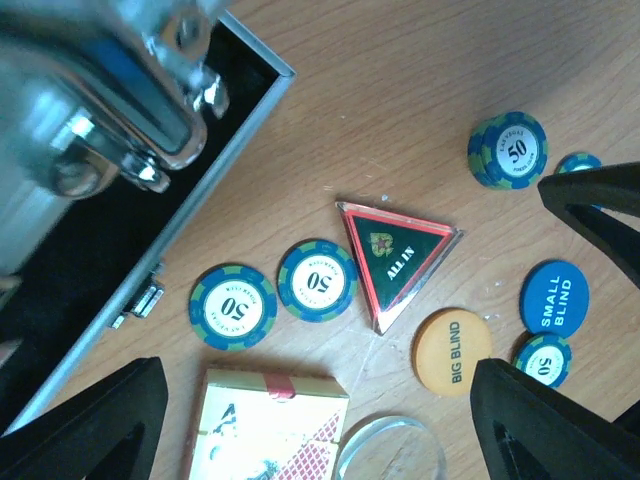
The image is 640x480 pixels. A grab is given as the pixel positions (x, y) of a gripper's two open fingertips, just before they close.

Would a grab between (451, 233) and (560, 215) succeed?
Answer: No

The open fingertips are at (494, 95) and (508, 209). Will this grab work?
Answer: Yes

